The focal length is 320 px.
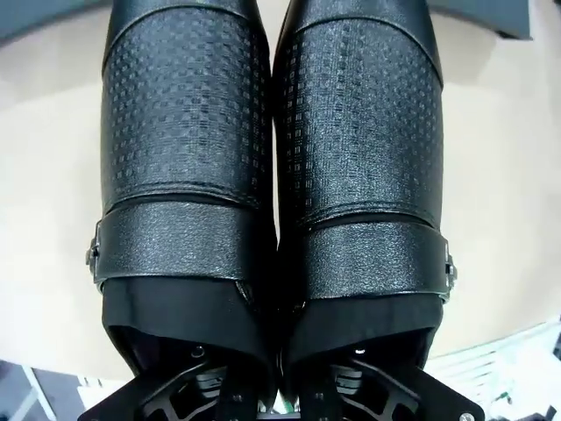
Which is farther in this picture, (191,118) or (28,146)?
(28,146)

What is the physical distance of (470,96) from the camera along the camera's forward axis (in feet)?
0.937

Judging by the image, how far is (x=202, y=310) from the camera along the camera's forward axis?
0.095 metres

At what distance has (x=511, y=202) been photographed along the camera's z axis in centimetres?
31.3

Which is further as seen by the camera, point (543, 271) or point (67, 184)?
point (543, 271)

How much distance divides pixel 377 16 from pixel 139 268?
0.129 meters

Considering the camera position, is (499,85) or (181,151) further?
(499,85)

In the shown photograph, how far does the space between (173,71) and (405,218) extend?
9.9 cm

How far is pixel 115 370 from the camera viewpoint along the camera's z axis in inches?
11.67

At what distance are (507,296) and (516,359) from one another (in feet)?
1.083

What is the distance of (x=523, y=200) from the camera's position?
0.315m

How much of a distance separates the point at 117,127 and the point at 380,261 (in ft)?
0.350

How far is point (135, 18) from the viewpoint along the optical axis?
0.341 ft

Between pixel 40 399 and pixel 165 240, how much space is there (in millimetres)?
1930

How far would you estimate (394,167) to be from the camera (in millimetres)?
109

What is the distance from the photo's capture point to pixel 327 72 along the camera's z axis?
111mm

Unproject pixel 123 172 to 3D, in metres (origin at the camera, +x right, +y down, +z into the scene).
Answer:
(-0.056, -0.015, 0.104)

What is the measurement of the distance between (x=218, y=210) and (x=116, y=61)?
0.076m

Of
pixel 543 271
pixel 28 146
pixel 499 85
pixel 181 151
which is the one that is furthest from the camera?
pixel 543 271

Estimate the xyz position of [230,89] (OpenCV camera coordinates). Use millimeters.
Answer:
(-18, -46, 109)

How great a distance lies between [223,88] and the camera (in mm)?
108

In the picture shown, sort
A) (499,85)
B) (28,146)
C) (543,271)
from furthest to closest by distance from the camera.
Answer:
(543,271), (499,85), (28,146)

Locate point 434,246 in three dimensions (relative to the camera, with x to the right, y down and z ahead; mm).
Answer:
(58, 12, 110)
